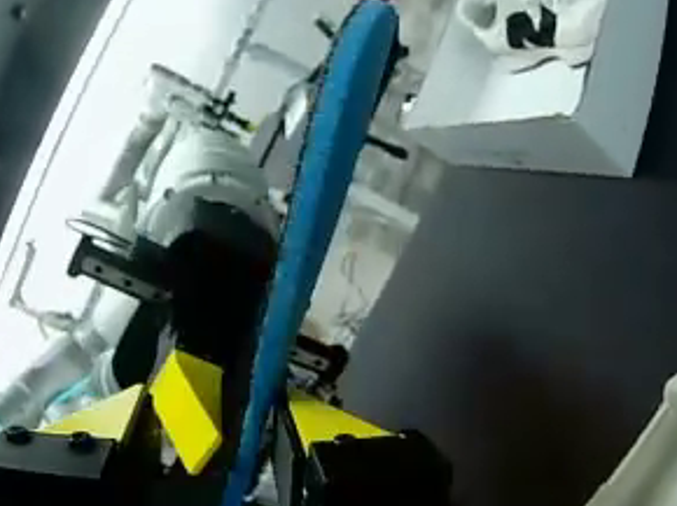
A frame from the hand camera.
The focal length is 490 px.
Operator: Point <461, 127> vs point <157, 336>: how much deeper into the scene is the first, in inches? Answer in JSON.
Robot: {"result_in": 12.9}
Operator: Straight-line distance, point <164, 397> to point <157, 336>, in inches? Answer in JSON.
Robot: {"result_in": 3.5}
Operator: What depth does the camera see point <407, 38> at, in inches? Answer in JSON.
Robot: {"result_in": 150.1}
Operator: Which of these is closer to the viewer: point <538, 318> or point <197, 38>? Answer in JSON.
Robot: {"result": "point <538, 318>"}
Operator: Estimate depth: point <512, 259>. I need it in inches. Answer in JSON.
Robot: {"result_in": 21.3}
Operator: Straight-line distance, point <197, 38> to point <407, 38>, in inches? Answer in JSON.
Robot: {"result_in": 78.9}
